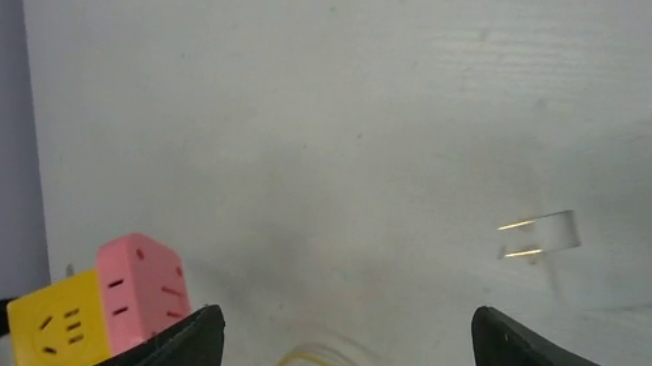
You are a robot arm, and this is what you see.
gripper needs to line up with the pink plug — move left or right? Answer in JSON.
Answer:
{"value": "left"}
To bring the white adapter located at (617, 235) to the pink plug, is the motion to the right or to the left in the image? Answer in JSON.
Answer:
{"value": "left"}
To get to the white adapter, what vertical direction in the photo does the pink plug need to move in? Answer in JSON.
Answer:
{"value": "up"}
